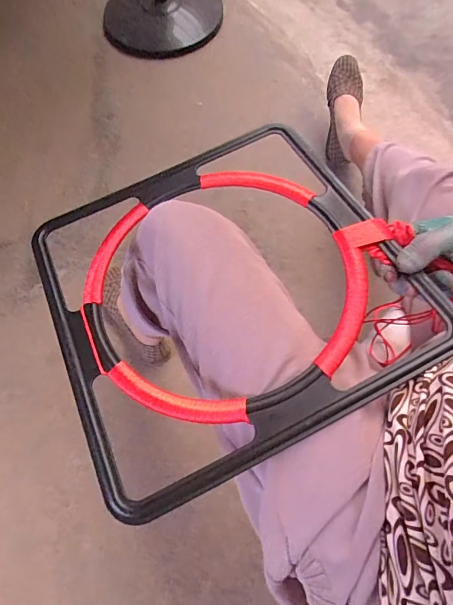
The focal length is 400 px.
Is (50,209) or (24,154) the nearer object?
(50,209)

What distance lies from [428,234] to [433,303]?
63mm

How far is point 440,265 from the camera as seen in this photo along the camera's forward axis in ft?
1.25

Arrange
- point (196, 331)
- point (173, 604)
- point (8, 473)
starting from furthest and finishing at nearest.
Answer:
point (8, 473) > point (173, 604) > point (196, 331)

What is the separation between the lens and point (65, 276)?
3.116 ft

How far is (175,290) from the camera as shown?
0.39m

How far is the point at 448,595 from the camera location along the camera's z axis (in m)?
0.24

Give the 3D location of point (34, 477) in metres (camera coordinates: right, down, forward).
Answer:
(-0.377, 0.344, 0.802)

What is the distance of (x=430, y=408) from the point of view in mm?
300

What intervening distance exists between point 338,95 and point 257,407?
0.85m

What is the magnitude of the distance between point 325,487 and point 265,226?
28.72 inches

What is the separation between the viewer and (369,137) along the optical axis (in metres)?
0.90

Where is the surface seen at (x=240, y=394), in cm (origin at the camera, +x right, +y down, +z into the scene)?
(1.2, 8.0, 35.3)

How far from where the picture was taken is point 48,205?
3.268 ft

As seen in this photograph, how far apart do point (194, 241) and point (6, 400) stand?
26.80 inches

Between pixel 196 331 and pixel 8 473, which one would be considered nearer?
pixel 196 331

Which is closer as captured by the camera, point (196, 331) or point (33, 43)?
point (196, 331)

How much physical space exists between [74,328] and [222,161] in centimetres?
26.4

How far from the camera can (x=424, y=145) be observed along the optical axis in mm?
1039

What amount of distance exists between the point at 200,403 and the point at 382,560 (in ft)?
0.56

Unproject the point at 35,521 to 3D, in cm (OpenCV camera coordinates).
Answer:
(-36.2, 41.3, 77.4)

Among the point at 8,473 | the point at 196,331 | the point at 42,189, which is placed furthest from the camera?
the point at 42,189

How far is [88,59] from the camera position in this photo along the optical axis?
3.942 feet
